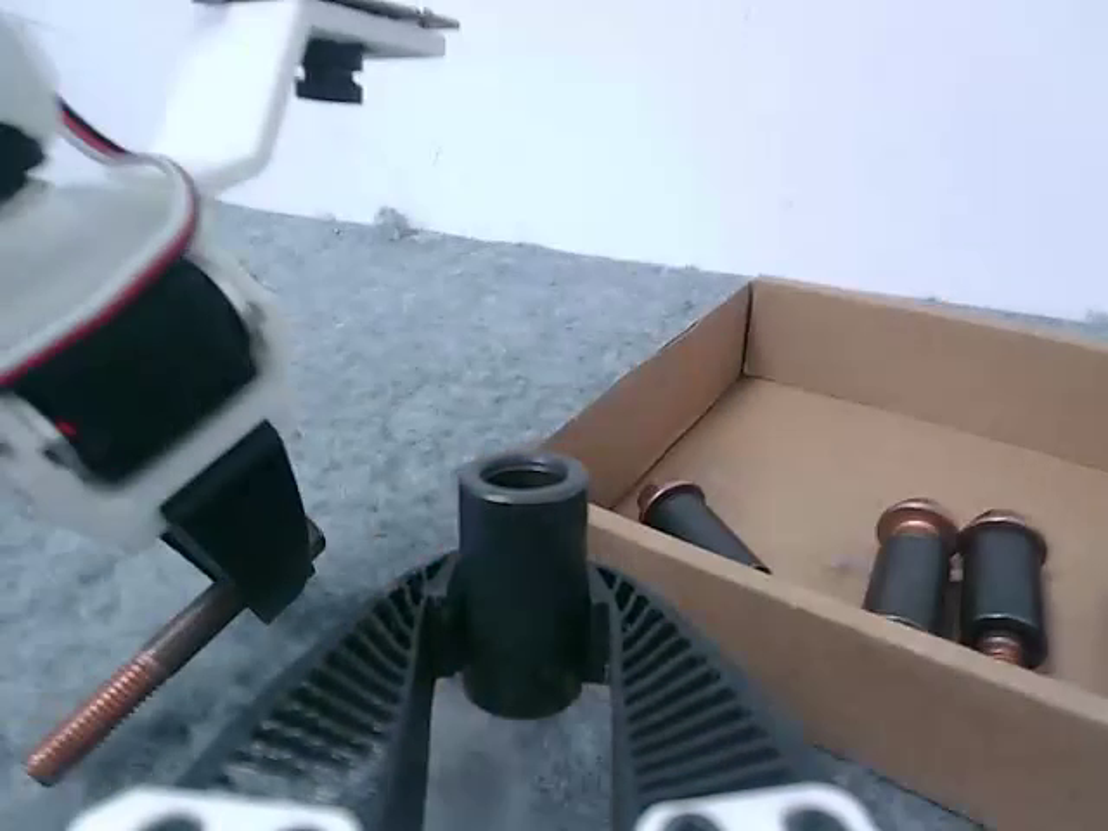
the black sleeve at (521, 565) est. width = 2 cm
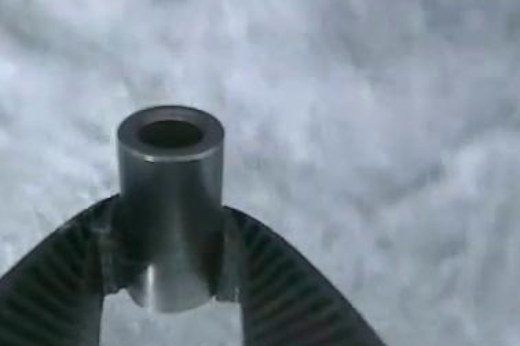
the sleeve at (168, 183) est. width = 2 cm
